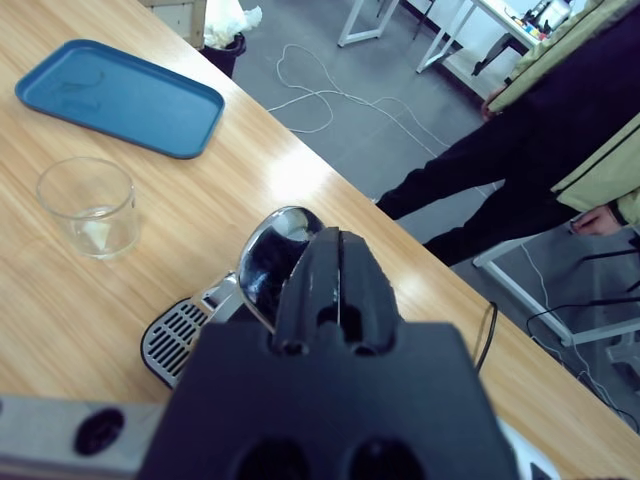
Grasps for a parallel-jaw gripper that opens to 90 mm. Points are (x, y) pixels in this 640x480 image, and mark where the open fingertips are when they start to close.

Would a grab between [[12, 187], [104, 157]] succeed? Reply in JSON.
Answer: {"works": false, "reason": "slips"}

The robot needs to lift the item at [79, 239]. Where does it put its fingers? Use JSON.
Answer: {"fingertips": [[33, 207], [140, 189]]}

